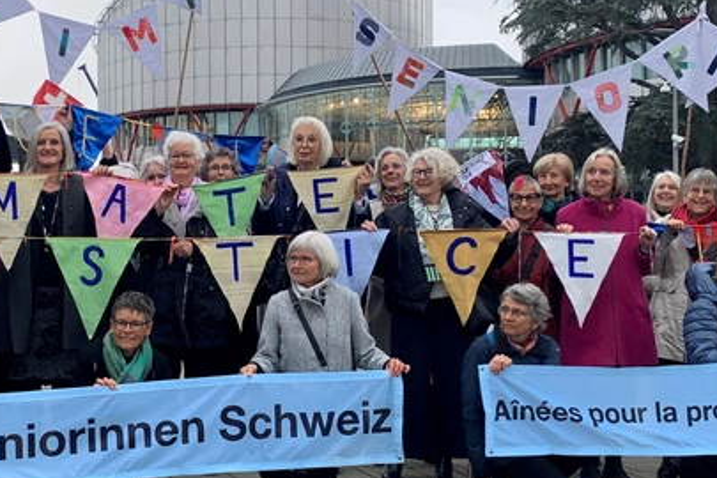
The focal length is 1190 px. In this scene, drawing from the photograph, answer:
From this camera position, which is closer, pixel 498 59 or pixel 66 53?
pixel 66 53

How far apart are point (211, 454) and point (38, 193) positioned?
1879 millimetres

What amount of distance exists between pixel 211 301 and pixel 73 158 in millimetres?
1274

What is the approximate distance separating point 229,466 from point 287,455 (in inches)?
12.5

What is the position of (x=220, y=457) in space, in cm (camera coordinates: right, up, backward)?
(-74, -116, -634)

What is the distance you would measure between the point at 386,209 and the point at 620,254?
4.65ft

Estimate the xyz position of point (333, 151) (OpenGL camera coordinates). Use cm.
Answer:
(-17, 59, -805)

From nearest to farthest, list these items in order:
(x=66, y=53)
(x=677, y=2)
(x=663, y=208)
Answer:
(x=663, y=208), (x=66, y=53), (x=677, y=2)

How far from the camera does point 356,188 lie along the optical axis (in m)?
7.58

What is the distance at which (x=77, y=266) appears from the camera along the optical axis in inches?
258

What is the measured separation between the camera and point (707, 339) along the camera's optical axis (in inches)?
273

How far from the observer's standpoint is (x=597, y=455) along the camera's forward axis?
6.87 m

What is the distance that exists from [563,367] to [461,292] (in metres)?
0.72

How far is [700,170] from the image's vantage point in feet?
24.8

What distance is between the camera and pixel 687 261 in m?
7.60

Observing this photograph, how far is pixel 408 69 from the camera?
417 inches

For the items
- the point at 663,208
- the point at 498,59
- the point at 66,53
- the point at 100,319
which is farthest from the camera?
the point at 498,59

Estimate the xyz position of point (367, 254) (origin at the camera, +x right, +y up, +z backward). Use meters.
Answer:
(0.05, -0.09, -7.08)

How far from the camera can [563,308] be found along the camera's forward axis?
7.35 meters

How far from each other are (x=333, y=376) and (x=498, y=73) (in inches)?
2090

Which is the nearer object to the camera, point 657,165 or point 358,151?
point 358,151

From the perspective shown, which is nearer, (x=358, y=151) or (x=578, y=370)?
(x=578, y=370)

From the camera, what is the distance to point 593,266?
7009 millimetres
